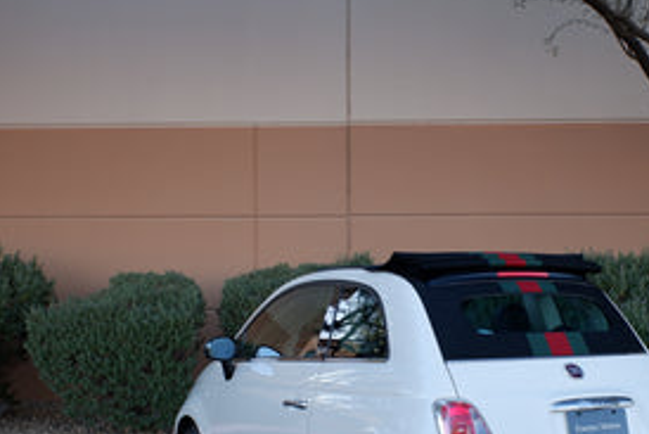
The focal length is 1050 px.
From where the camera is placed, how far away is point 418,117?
37.9ft

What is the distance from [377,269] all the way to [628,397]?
143cm

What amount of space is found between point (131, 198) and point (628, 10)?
5.62m

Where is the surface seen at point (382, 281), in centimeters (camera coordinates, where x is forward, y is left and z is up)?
(512, -28, -31)

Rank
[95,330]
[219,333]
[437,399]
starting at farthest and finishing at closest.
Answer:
[219,333]
[95,330]
[437,399]

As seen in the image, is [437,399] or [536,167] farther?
[536,167]

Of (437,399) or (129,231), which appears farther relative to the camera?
(129,231)

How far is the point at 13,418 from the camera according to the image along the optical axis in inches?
400

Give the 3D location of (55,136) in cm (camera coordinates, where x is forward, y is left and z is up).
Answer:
(1203, 293, 87)

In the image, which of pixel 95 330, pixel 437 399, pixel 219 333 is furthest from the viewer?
pixel 219 333

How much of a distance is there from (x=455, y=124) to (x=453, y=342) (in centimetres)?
711

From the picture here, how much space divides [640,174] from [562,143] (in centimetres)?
90

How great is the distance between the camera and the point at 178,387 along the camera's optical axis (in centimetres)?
884

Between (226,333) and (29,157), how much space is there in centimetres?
363

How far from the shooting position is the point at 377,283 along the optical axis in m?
5.14

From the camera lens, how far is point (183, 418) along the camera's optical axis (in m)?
6.68

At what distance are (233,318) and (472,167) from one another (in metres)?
3.37

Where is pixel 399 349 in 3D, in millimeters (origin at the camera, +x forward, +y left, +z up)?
(4721, -337, -599)

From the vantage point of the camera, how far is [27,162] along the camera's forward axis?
39.5ft

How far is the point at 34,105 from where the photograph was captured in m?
12.1

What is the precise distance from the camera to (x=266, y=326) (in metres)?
6.21

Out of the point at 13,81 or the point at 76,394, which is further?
the point at 13,81

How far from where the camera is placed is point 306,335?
5.61 meters
